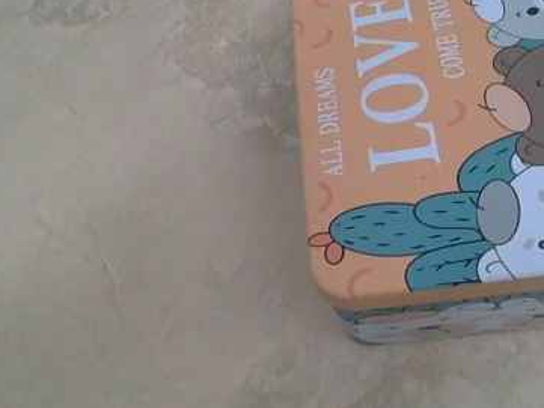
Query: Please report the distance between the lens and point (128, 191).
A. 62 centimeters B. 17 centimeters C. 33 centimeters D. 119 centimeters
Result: C. 33 centimeters
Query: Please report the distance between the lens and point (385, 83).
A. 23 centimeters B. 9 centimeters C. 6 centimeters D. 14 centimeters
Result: A. 23 centimeters
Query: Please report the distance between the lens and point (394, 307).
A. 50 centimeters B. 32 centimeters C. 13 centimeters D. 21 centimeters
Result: D. 21 centimeters
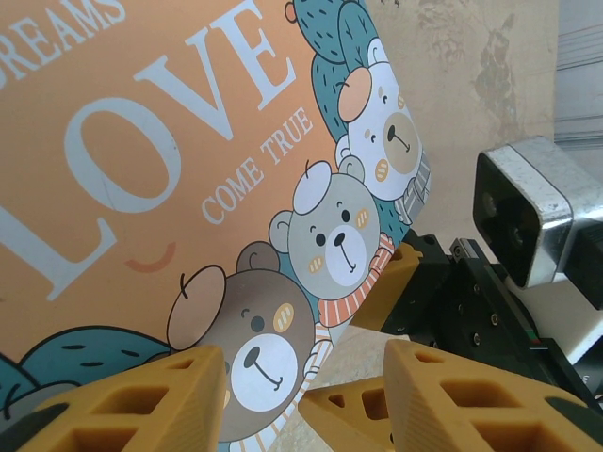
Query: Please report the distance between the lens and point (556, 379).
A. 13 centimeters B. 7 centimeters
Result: A. 13 centimeters
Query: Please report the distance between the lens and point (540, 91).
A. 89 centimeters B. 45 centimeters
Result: B. 45 centimeters
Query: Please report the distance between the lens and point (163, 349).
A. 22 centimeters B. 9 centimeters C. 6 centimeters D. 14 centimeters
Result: B. 9 centimeters
